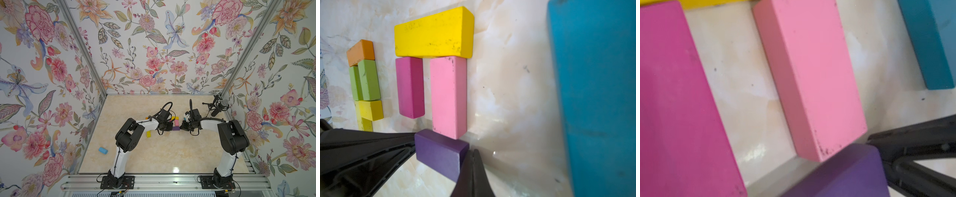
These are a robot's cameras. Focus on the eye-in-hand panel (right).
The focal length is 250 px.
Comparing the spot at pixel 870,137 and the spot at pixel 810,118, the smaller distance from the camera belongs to the spot at pixel 810,118.
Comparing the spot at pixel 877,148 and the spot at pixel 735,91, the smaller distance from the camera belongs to the spot at pixel 735,91.
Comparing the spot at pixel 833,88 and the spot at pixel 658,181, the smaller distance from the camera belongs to the spot at pixel 658,181.
